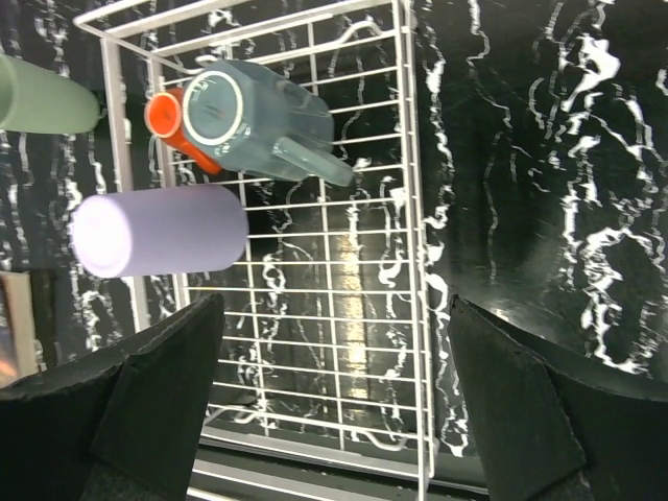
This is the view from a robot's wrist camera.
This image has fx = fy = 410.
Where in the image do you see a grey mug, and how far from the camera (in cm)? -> (251,115), 25.9cm
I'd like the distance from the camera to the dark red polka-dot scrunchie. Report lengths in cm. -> not visible
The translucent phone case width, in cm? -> not in view
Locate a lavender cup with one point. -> (157,230)
